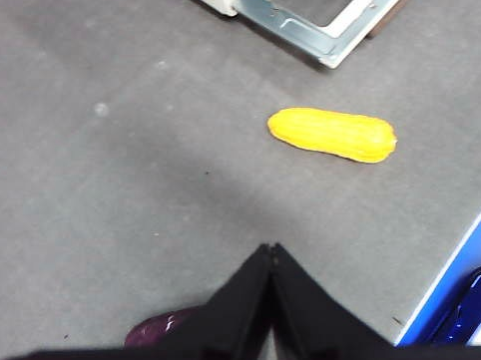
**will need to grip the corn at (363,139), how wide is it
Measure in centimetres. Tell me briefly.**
4.2 cm or so.

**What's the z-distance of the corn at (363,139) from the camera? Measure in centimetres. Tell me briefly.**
Close to 44.2 cm.

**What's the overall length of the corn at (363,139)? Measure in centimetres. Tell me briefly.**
13.5 cm.

